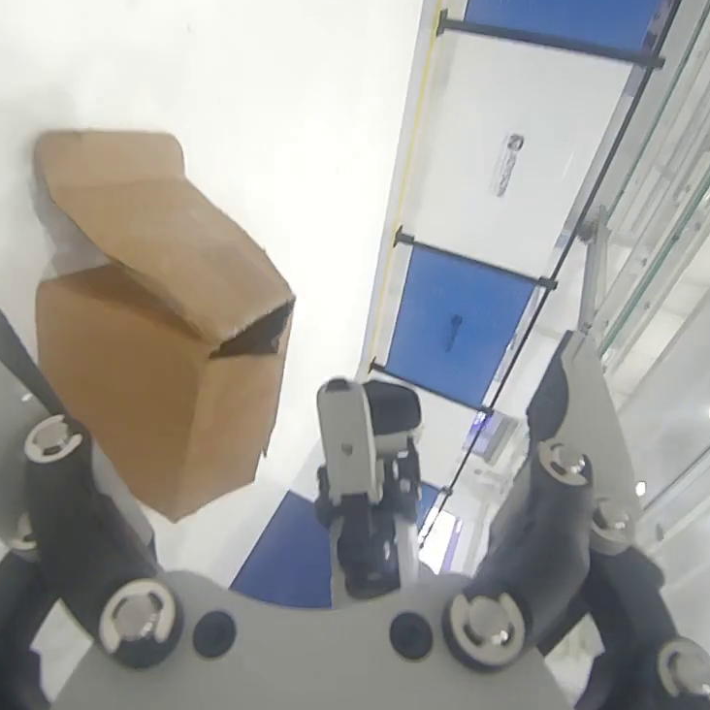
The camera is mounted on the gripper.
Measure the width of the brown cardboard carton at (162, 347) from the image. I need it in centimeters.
10.2 cm.
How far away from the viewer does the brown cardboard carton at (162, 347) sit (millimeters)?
168 mm.
